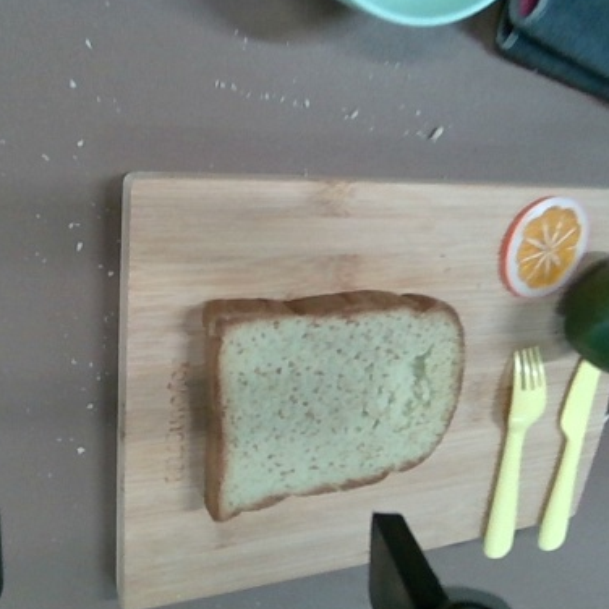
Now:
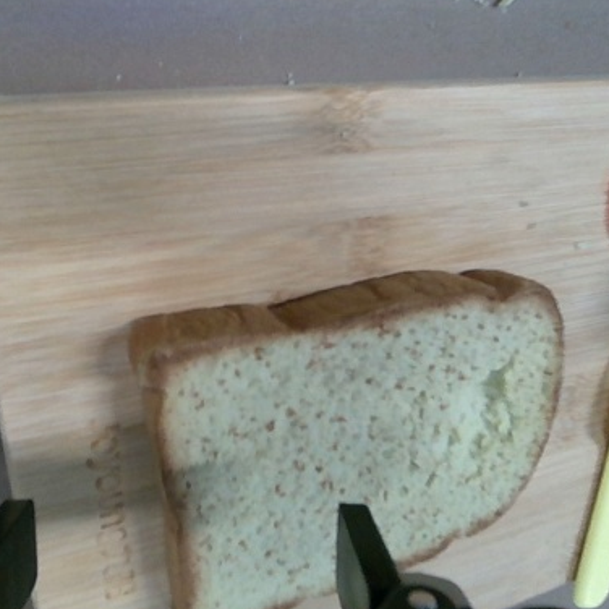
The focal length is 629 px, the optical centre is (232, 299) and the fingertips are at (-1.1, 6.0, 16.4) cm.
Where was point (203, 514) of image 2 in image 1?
[234, 422]
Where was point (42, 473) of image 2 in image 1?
[141, 388]
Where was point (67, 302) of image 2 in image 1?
[172, 286]
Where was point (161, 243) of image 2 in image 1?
[226, 258]
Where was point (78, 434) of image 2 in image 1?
[166, 366]
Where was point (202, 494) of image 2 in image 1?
[235, 408]
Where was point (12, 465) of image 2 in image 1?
[126, 381]
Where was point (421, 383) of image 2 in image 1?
[371, 357]
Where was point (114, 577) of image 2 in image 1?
[171, 466]
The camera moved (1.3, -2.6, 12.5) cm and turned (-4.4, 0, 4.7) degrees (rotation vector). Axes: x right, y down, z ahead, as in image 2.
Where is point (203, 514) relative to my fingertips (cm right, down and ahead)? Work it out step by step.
In image 1: (234, 422)
Lens distortion: small
Corrected for the turn = (234, 422) rotated by (4.4, 0, -4.7) degrees = (242, 372)
Parallax in y = 372 - 514 = -142 px
Pixels from centre = 372 - 299 = 73 px
Depth = (focal length × move down - pixels from centre × move ahead) / parallax = (629 × (-2.6) - 73 × 12.5) / (-142) = (-1635.4 - 912.5) / (-142) = -2547.9 / (-142) = 17.9 cm
Right of the camera = (x - centre x) × depth / focal length = (203 - 232) × 17.9 / 629 = -0.8 cm
Down from the camera = (y - centre y) × depth / focal length = (514 - 299) × 17.9 / 629 = 6.1 cm
From the fingertips = (right, down, depth) - fingertips = (-0.8, 6.1, 17.9) - (-1.1, 6.0, 16.4) = (0.3, 0.1, 1.5) cm
Would closing now pinch that exact spot? no
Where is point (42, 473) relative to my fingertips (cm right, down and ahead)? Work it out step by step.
In image 1: (141, 388)
Lens distortion: small
Corrected for the turn = (141, 388) rotated by (4.4, 0, -4.7) degrees = (147, 346)
Parallax in y = 346 - 473 = -127 px
Pixels from centre = 346 - 299 = 47 px
Depth = (focal length × move down - pixels from centre × move ahead) / parallax = (629 × (-2.6) - 47 × 12.5) / (-127) = (-1635.4 - 587.5) / (-127) = -2222.9 / (-127) = 17.5 cm
Right of the camera = (x - centre x) × depth / focal length = (42 - 232) × 17.5 / 629 = -5.3 cm
Down from the camera = (y - centre y) × depth / focal length = (473 - 299) × 17.5 / 629 = 4.8 cm
From the fingertips = (right, down, depth) - fingertips = (-5.3, 4.8, 17.5) - (-1.1, 6.0, 16.4) = (-4.2, -1.2, 1.1) cm
Would closing now pinch that exact spot? maybe
